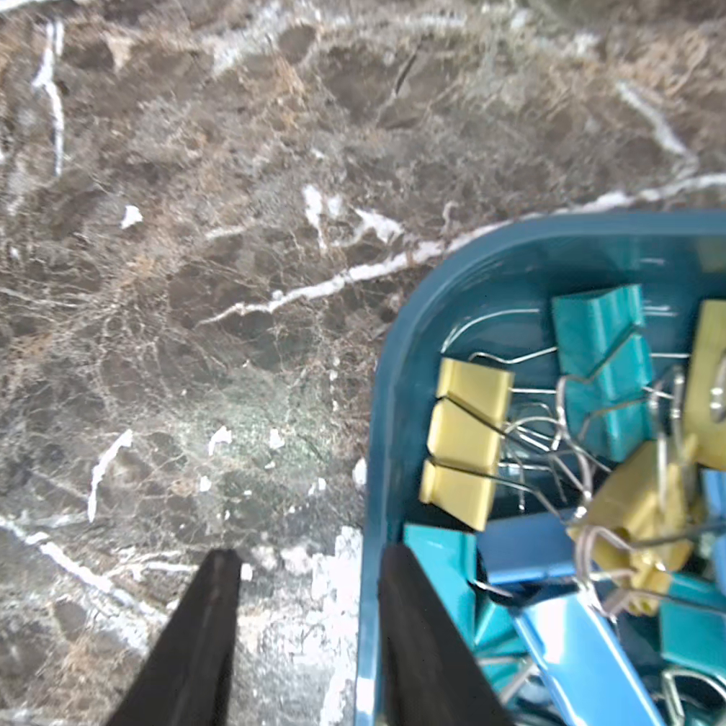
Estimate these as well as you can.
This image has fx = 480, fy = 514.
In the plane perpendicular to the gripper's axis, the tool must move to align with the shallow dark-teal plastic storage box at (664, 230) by three inches right and two inches up.
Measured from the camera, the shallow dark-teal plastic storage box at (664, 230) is five inches away.
